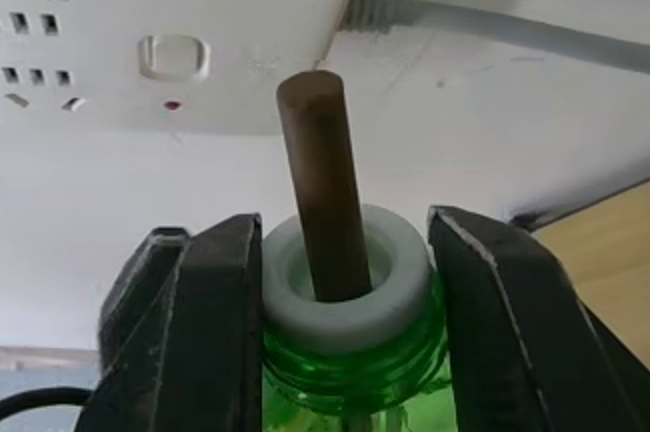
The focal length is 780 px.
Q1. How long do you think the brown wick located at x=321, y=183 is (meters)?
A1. I'd say 0.027m.

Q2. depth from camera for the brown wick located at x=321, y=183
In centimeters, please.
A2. About 8.6cm.

